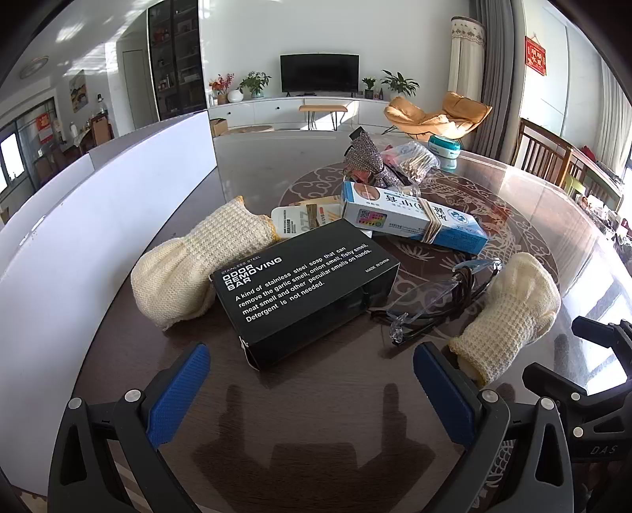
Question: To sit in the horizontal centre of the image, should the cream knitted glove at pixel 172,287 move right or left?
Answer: right

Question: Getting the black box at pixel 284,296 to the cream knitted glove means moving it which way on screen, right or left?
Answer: left

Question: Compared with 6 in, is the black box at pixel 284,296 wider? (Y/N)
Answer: N

